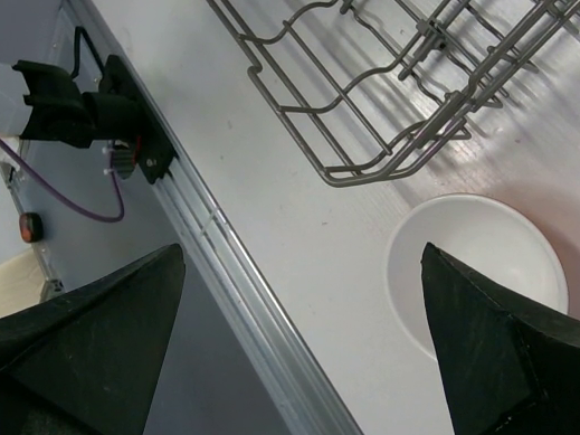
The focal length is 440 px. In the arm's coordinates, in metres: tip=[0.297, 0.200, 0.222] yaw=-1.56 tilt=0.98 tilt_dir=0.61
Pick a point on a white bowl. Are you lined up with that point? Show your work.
White bowl: pixel (479, 230)
Where the gripper would land if it went straight down: (481, 206)
Offset right in the picture ≈ -0.014 m
Offset up in the picture ≈ -0.022 m
Picture right, in the arm's axes = (cos(yaw), sin(yaw)) = (cos(-1.56), sin(-1.56)) = (0.011, -1.000)
Picture up, in the arm's axes = (-sin(yaw), cos(yaw)) = (1.000, 0.011)
Move = offset right × picture right + offset up × picture up = -0.014 × (0.011, -1.000) + (-0.022) × (1.000, 0.011) = (-0.022, 0.014) m
New position = tip + move = (0.297, 0.200) + (-0.022, 0.014) = (0.275, 0.214) m
Length of the move = √((-0.022)² + 0.014²) = 0.026 m
Lined up (within 0.02 m)? 0.026 ≥ 0.02, so no
